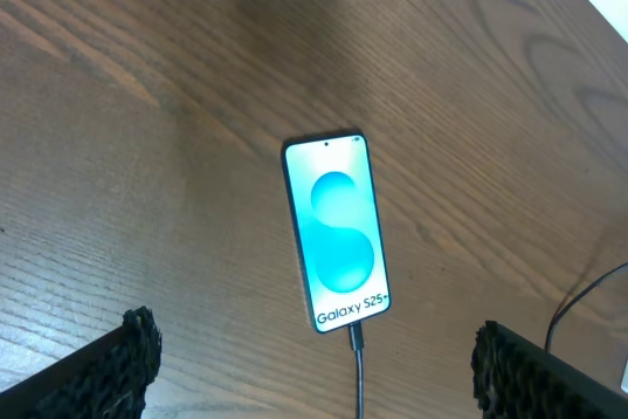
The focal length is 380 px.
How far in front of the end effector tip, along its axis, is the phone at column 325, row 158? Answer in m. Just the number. 0.221
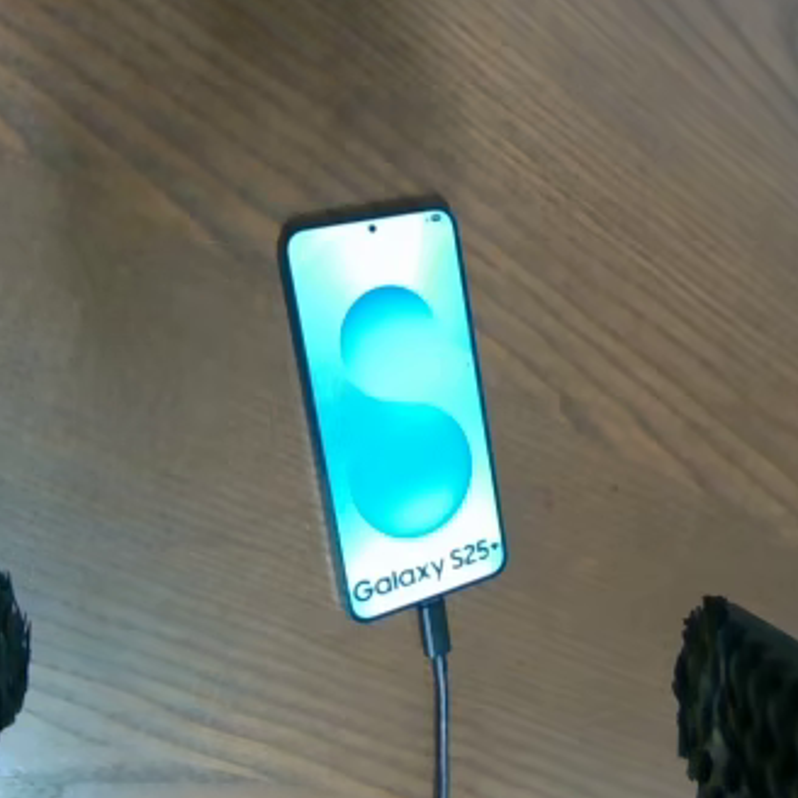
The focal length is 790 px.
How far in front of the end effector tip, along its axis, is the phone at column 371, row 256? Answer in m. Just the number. 0.222
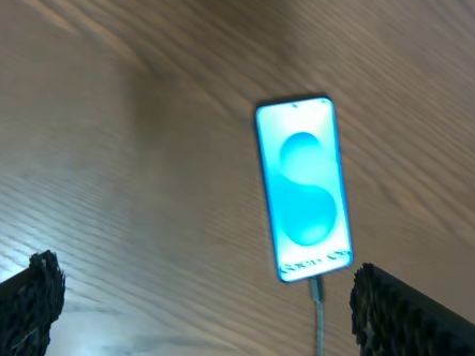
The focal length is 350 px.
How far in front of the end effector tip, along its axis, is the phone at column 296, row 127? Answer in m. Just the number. 0.213
